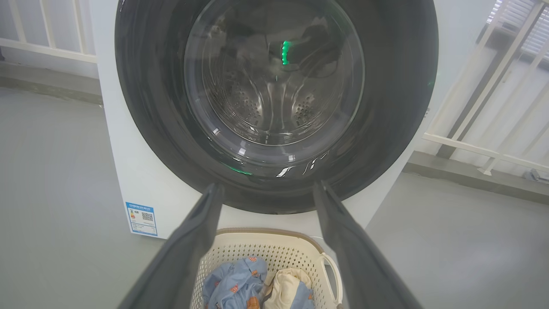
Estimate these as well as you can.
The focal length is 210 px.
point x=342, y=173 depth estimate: 0.39 m
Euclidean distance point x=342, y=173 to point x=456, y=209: 1.09 m
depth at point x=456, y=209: 1.07 m
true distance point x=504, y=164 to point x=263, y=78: 1.77 m
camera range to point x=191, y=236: 0.07 m
